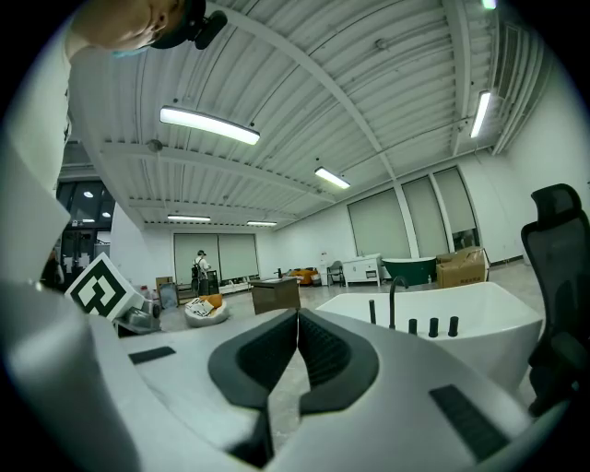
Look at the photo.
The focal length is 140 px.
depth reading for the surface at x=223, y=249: 5.4 m
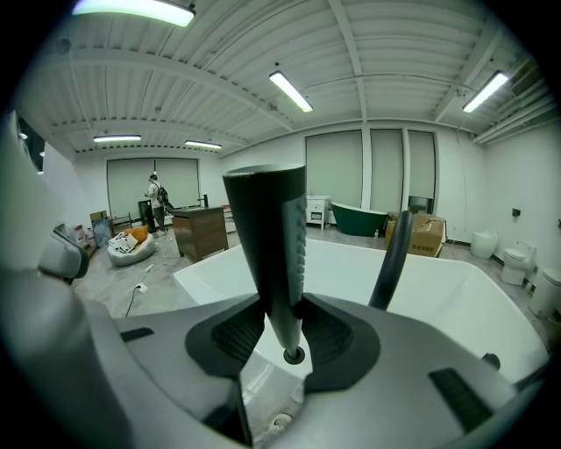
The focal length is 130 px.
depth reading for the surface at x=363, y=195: 3.0 m
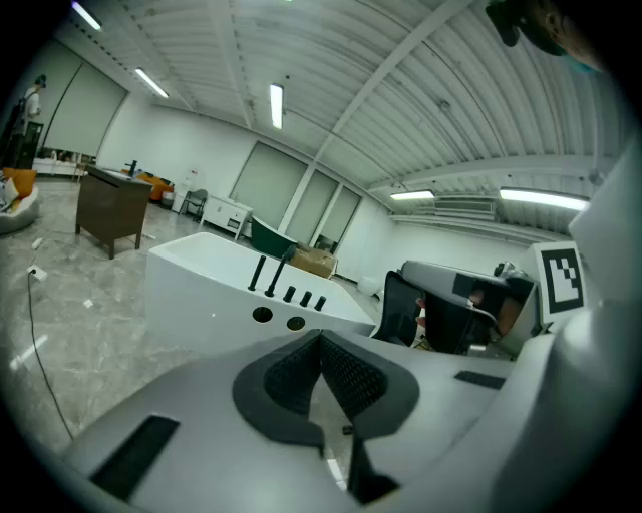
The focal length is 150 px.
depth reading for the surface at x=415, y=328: 1.0 m
